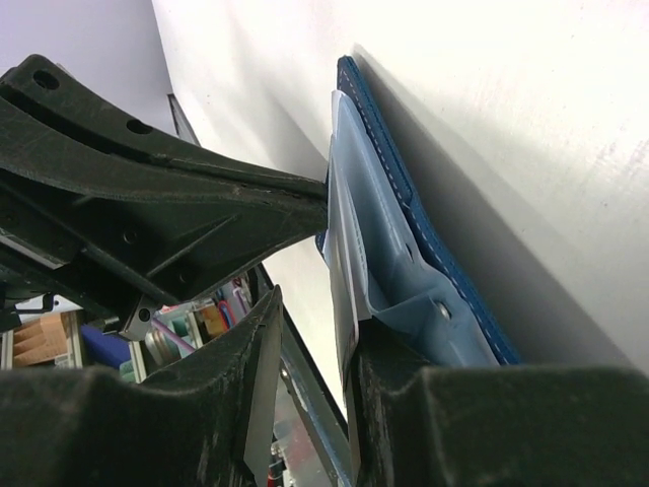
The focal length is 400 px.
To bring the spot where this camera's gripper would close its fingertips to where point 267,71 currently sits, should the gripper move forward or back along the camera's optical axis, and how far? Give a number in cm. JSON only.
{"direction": "forward", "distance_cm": 5.2}

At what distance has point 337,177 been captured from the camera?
131mm

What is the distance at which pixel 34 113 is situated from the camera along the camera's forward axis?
13.7 cm

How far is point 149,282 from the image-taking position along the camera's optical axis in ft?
0.539

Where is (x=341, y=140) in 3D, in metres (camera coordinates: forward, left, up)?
(0.130, -0.005, 0.034)

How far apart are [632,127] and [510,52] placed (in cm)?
2.7

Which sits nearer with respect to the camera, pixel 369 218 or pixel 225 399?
pixel 225 399

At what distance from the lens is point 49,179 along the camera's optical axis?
0.126 metres

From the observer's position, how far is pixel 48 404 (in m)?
0.033

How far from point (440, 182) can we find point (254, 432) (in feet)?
0.252

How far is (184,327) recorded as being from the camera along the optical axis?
91.51 inches

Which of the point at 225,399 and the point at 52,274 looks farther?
the point at 52,274

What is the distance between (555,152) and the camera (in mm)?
74

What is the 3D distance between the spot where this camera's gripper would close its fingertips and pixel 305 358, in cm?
20.7

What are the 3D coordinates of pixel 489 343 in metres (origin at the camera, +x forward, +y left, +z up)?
(0.091, -0.037, -0.022)

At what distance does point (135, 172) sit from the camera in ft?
0.460

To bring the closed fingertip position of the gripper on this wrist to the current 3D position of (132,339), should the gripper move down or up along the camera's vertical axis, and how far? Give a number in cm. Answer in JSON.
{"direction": "down", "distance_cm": 2.1}

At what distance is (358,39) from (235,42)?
0.140 metres

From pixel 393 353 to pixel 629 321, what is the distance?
0.044 m

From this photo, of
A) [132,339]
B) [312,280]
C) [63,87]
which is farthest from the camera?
[312,280]

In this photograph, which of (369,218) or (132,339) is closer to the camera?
(369,218)

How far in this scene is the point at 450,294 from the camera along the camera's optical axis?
0.323 feet

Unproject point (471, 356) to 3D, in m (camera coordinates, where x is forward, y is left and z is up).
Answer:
(0.094, -0.034, -0.026)

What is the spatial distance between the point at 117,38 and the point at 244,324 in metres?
0.600

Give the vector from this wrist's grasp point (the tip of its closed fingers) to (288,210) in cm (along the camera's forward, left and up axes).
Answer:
(0.7, 0.9, 3.3)

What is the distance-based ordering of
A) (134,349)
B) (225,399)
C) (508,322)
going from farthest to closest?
(134,349), (508,322), (225,399)
